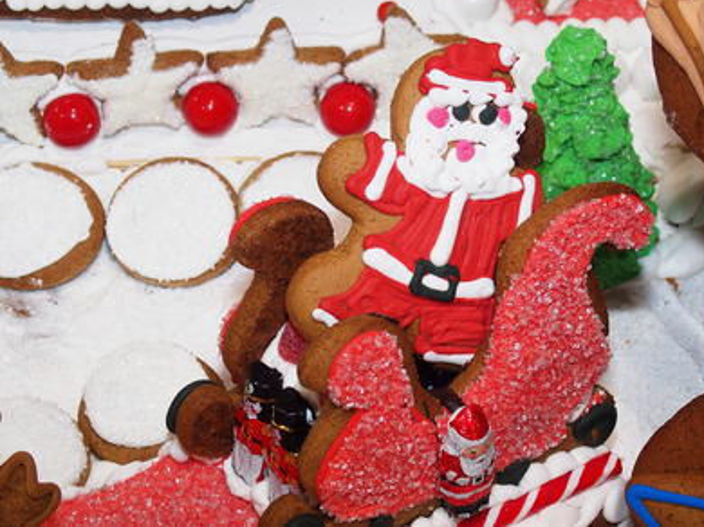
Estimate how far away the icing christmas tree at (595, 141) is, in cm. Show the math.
Edge pixels: (555, 34), (634, 278)
True size ~ 10.2 cm
Size in the image = sqrt((634 - 555)**2 + (278 - 34)**2) = 256 px
Focal length ~ 2000 px
Distance = focal length * true size / size in the image = 2000 * 10.2 / 256 = 79.7 cm
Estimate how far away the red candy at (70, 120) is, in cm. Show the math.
Edge pixels: (39, 120), (101, 120)
True size ~ 2.6 cm
Size in the image = 101 - 39 = 62 px
Distance = focal length * true size / size in the image = 2000 * 2.6 / 62 = 83.9 cm
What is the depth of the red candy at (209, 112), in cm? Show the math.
Edge pixels: (180, 108), (239, 108)
True size ~ 2.5 cm
Size in the image = 239 - 180 = 59 px
Distance = focal length * true size / size in the image = 2000 * 2.5 / 59 = 84.7 cm
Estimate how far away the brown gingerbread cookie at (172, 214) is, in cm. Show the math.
Edge pixels: (106, 214), (238, 214)
True size ~ 5.6 cm
Size in the image = 238 - 106 = 132 px
Distance = focal length * true size / size in the image = 2000 * 5.6 / 132 = 84.8 cm
